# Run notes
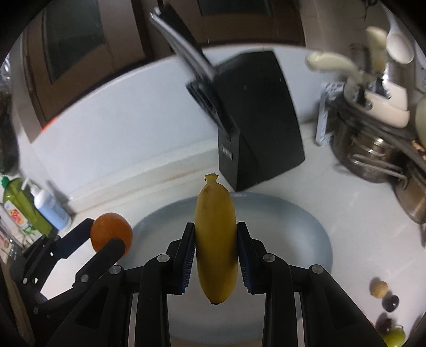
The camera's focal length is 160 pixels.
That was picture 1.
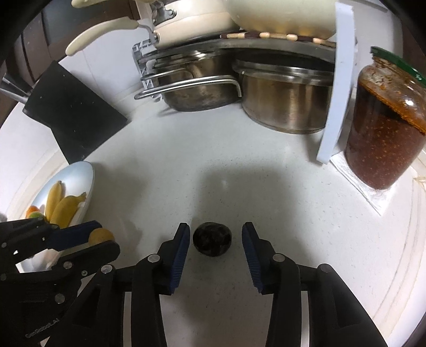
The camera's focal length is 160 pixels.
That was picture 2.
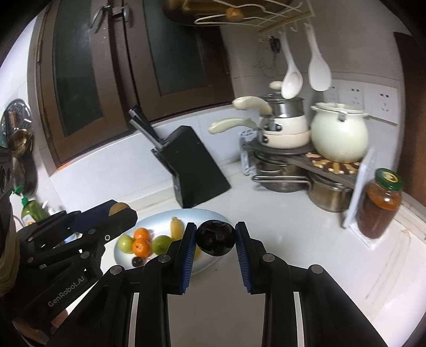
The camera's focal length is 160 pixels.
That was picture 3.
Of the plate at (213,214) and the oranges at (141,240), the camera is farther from the plate.
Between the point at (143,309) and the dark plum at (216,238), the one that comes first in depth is the point at (143,309).
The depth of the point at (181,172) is 43.2 cm.
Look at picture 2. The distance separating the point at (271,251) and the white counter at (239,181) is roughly 9.3 cm.
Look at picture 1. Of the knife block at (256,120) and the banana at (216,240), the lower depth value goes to the banana.
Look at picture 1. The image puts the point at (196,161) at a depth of 35.3 cm.
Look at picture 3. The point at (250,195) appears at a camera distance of 49.8 cm.
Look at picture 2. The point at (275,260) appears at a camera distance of 7.4 cm.
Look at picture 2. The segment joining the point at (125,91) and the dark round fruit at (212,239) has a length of 43.5 cm.
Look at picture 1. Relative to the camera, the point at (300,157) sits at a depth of 30.2 cm.
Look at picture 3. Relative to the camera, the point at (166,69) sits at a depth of 45.2 cm.
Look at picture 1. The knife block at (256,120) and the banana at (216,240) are 17.9 cm apart.
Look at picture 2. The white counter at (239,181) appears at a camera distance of 16.8 cm.
